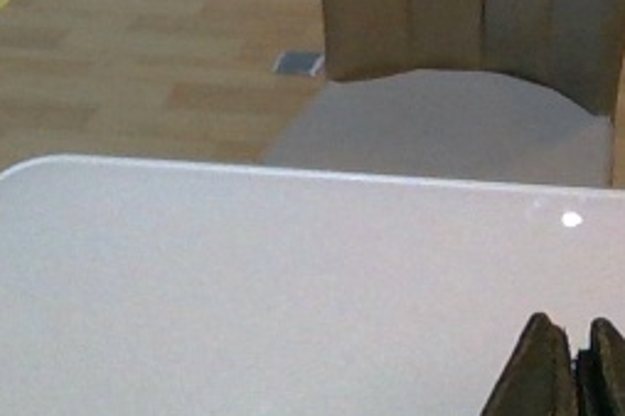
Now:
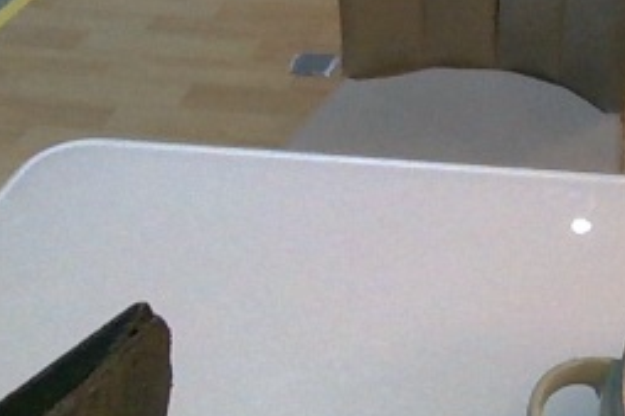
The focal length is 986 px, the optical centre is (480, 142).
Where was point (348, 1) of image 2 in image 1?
[331, 2]
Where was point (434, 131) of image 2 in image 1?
[420, 135]
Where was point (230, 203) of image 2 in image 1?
[204, 221]
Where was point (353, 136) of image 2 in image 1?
[337, 141]
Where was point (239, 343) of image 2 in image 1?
[212, 373]
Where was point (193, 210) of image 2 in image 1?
[165, 229]
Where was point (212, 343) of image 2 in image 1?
[184, 373]
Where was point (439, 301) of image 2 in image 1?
[422, 325]
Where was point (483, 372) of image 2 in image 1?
[468, 403]
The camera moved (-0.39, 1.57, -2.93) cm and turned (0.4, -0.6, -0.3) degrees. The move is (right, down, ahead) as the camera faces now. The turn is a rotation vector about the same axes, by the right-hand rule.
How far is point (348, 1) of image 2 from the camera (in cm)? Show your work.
Same point in image 1: (331, 2)
Lens distortion: small
With the camera's turn undone = (331, 2) rotated by (-0.4, 0.6, 0.3) degrees = (342, 8)
Disparity in y = 8 - 1 = 7 px, too small to triangulate
Depth by eye ≈ 152.2 cm
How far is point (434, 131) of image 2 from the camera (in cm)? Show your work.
Same point in image 1: (420, 135)
Lens distortion: small
With the camera's turn undone = (420, 135) rotated by (-0.4, 0.6, 0.3) degrees = (430, 142)
Disparity in y = 142 - 131 = 11 px
Pixels from centre = 142 - 142 = 0 px
Depth = (focal length × move down - pixels from centre × move ahead) / disparity = (986 × 1.57 - 0 × (-2.93)) / 11 = (1548.02 - 0) / 11 = 1548.02 / 11 = 140.7 cm
